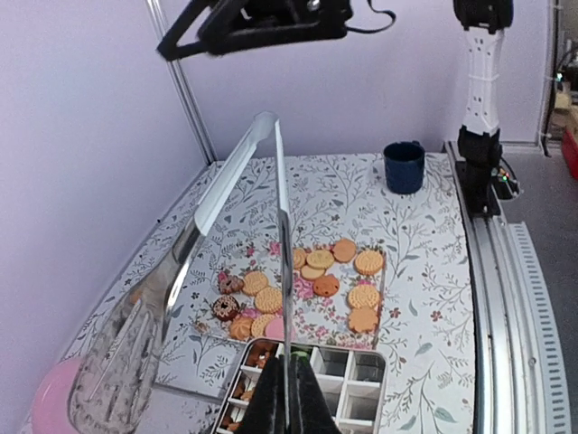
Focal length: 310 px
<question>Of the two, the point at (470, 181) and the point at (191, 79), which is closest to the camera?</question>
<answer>Should be the point at (470, 181).</answer>
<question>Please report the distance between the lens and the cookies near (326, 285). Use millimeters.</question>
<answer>Depth: 483 mm.</answer>
